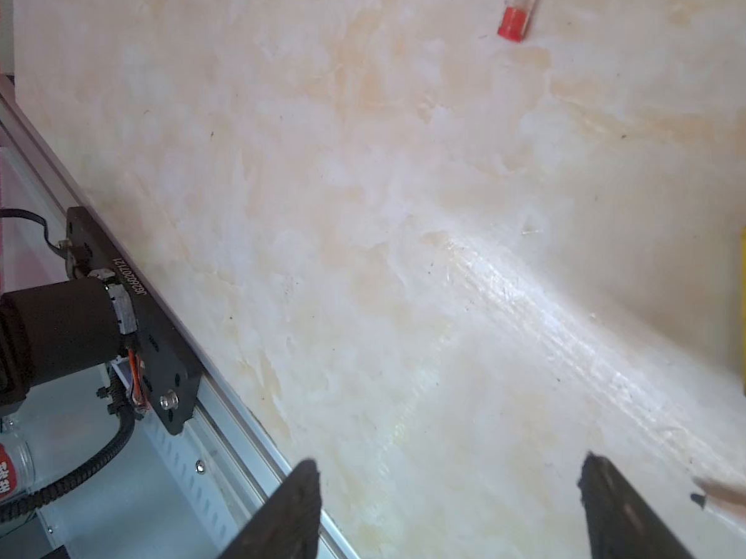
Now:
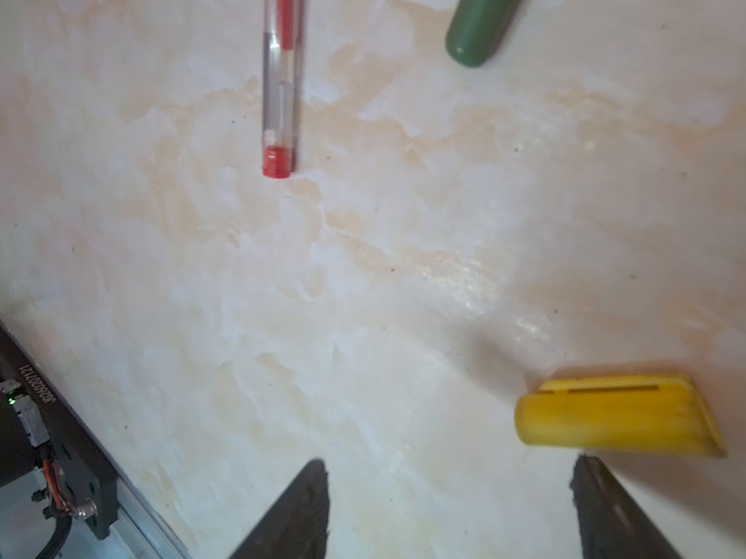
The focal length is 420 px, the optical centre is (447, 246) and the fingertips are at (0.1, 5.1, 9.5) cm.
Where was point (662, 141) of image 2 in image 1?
out of view
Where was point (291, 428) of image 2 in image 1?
[446, 309]
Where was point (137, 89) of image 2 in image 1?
out of view
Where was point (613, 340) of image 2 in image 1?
out of view
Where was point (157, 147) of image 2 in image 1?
[350, 22]
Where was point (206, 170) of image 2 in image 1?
[407, 43]
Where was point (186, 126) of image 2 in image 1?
out of view
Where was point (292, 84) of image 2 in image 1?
out of view
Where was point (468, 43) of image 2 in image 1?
out of view
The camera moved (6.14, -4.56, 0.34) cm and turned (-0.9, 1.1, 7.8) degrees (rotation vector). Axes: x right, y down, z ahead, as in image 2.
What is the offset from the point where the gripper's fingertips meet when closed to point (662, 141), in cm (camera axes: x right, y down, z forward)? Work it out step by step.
Match in image 1: out of view, so can't triangulate
Estimated depth ≈ 8.2 cm
Right of the camera ≈ 4.2 cm
Down from the camera ≈ -1.9 cm
From the fingertips = (right, down, depth) − fingertips = (4.2, -1.9, 8.2) − (0.1, 5.1, 9.5) = (4.1, -7.0, -1.3) cm
Between the fingers? no
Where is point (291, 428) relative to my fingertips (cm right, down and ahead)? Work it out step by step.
Match in image 1: (446, 309)
Lens distortion: small
With the camera's turn undone = (446, 309) rotated by (0.9, -1.1, -7.8) degrees = (446, 302)
Shift in x = 446 − 291 = 155 px
Pixels from centre = 446 − 447 = -1 px
Depth = (focal length × move right − pixels from centre × move ahead) ÷ shift = (420 × 6.14 − (-1) × 0.34) ÷ 155 = (2578.8 − (-0.34)) ÷ 155 = 2579.14 ÷ 155 = 16.6 cm
Right of the camera ≈ -6.2 cm
Down from the camera ≈ 6.7 cm
From the fingertips = (right, down, depth) − fingertips = (-6.2, 6.7, 16.6) − (0.1, 5.1, 9.5) = (-6.3, 1.6, 7.1) cm
Between the fingers? no
